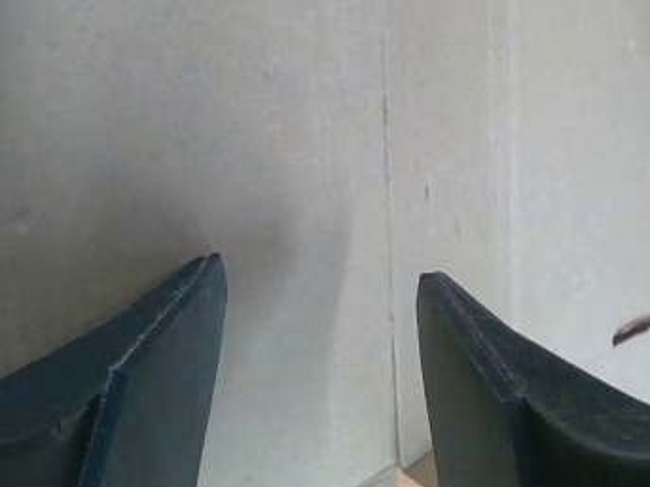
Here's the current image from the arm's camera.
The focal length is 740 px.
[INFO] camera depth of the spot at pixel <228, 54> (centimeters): 14.0
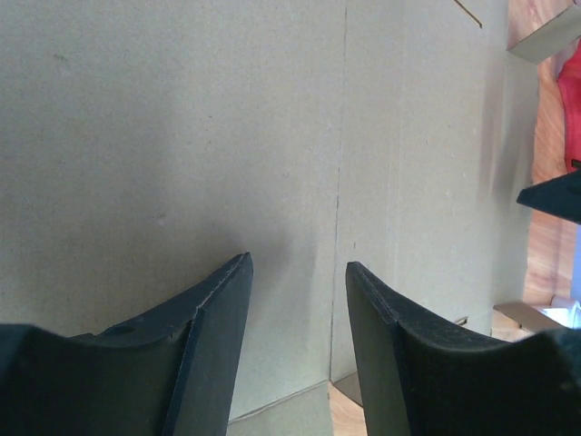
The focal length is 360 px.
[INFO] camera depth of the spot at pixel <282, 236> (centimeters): 15.7
